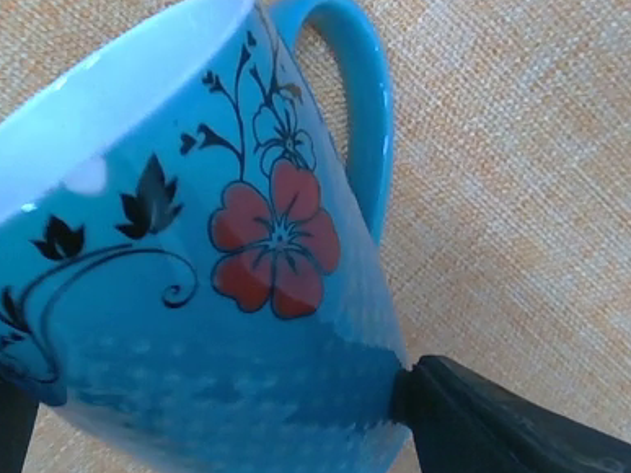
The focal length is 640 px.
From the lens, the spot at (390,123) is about 17 cm away.
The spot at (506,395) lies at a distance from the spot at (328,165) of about 5 cm.
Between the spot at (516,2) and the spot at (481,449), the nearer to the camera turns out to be the spot at (481,449).
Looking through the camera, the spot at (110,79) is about 13 cm away.
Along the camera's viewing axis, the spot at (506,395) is 11 cm out.
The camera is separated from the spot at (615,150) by 19 cm.
